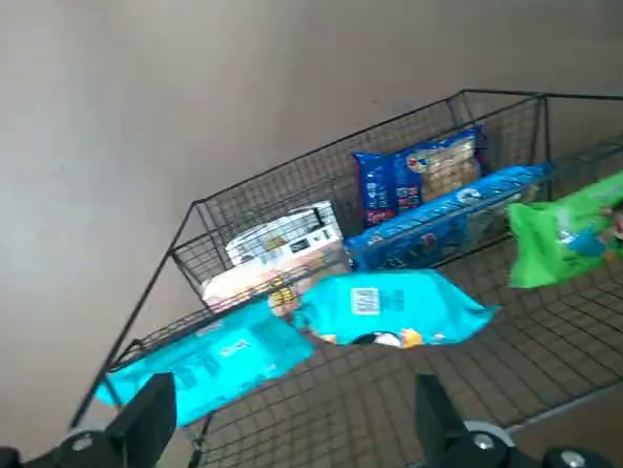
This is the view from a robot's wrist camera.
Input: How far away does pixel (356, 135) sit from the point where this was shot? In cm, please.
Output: 57.8 cm
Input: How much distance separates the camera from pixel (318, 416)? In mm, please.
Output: 656 mm
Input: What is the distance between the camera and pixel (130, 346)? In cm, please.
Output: 26.0 cm
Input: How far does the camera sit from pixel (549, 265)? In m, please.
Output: 0.247 m
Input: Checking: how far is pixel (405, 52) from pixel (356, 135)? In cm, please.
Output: 14.8 cm
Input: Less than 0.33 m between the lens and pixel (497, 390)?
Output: no
